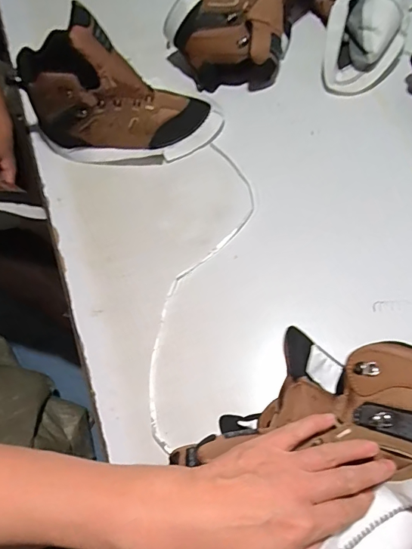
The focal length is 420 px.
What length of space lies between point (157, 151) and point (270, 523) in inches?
24.41

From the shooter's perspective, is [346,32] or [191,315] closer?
[191,315]

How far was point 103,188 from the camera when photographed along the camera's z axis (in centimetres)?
74.2

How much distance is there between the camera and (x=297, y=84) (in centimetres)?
78.0

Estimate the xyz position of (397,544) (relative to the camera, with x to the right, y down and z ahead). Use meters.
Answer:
(0.135, 0.192, 0.258)

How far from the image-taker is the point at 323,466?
258mm

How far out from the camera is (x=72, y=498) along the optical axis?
0.240m

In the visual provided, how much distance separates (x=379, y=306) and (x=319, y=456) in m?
0.367

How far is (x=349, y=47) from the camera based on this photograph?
77.8 cm

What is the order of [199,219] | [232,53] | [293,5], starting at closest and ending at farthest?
[199,219], [232,53], [293,5]

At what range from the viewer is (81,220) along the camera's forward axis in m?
0.722

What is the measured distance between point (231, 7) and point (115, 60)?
0.208m

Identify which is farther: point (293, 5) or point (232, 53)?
point (293, 5)

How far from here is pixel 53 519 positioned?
0.770ft

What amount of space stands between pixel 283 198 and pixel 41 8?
864mm

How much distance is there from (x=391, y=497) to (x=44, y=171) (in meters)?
0.703

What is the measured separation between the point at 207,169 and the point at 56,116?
23.0cm

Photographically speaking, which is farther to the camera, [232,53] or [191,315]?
[232,53]

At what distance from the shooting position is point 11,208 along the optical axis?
85.6 cm

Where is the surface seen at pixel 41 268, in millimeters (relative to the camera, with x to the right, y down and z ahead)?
(-369, -3, 1061)

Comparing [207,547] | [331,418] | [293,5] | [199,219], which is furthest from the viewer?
[293,5]

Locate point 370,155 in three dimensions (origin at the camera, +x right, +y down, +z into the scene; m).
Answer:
(0.273, -0.191, 0.697)

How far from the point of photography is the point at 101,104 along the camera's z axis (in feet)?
2.300
